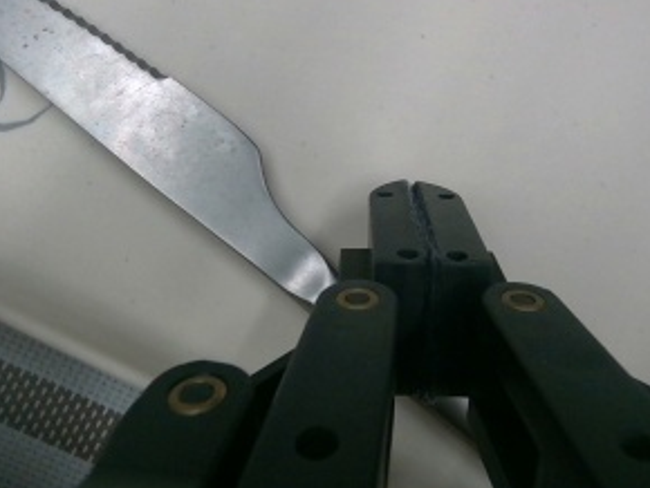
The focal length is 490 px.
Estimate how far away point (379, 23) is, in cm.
11.3
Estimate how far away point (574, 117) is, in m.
0.117
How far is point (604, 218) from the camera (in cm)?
11.6
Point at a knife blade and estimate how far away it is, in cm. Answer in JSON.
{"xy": [144, 119], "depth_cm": 10.4}
